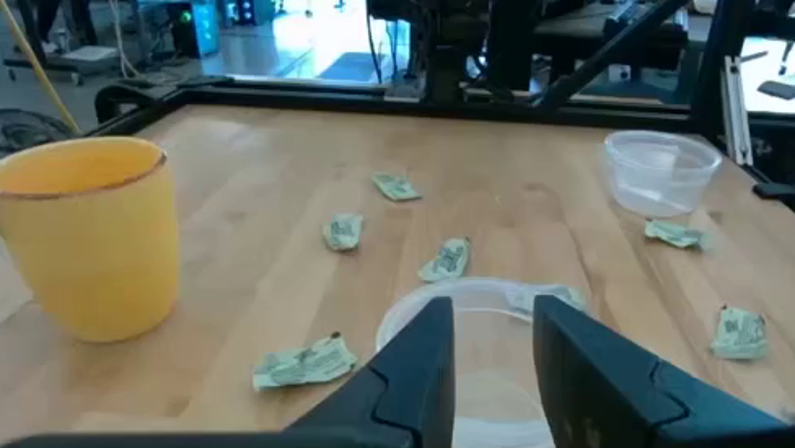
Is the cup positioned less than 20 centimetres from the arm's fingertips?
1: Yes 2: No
2: No
